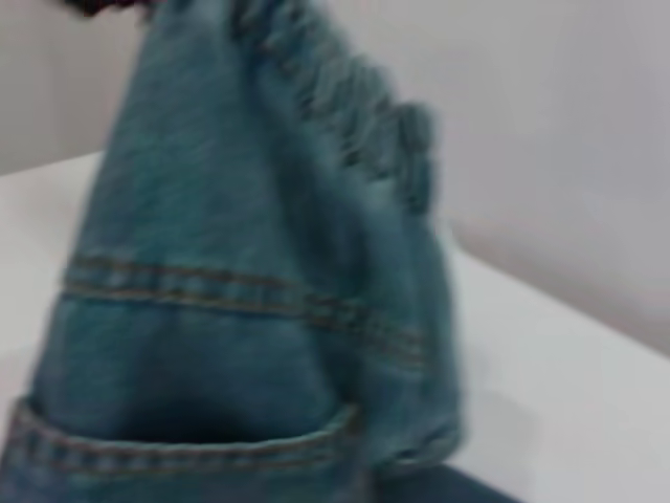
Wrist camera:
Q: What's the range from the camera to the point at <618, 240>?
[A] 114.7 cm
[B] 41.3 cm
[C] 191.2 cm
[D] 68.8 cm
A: B
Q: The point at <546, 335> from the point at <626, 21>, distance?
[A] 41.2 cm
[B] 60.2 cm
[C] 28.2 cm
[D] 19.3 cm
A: D
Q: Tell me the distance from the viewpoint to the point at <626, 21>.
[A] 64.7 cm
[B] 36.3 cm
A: B
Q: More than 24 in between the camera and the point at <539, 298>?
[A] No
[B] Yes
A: A
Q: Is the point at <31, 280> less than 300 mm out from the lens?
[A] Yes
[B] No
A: B
